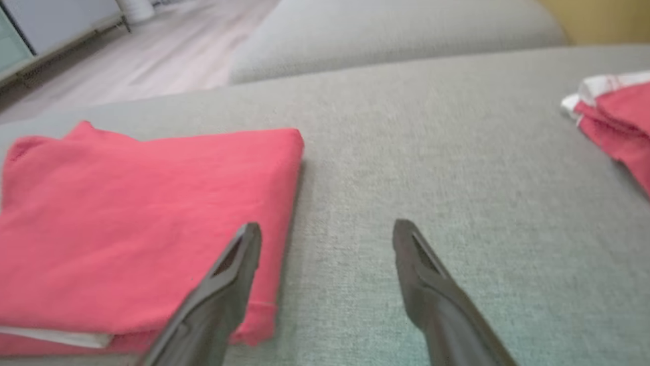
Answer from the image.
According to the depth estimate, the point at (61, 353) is 14.7 centimeters from the camera.
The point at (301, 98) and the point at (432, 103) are 11.7 centimeters apart.
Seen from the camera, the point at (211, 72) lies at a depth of 161.8 centimeters.
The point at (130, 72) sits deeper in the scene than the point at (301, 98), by 153.7 centimeters.
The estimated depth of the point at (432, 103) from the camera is 26.4 centimeters.
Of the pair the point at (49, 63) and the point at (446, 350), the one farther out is the point at (49, 63).
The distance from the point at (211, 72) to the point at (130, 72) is 58.5 centimeters.
